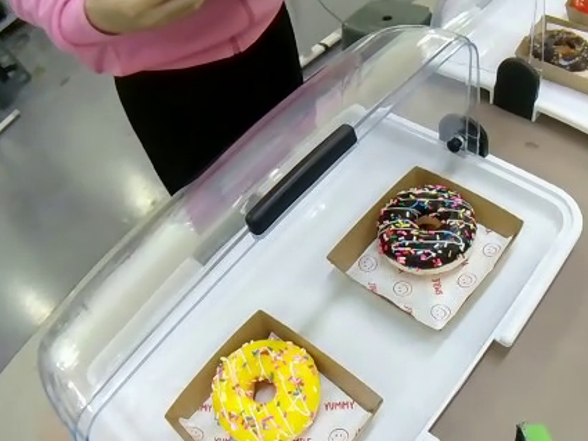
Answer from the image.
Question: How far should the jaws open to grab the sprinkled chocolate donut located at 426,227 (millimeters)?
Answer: About 91 mm across.

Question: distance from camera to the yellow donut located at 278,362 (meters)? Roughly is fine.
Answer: Approximately 0.41 m.

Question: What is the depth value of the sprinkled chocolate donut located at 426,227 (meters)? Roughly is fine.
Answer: Close to 0.46 m.

